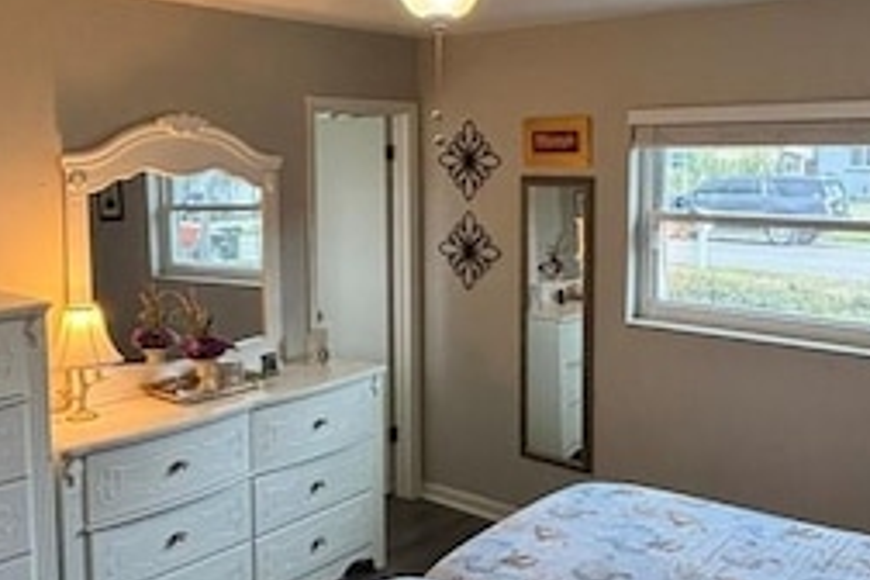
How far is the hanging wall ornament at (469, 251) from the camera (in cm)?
433.6
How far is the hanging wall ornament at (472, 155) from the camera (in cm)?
430.9
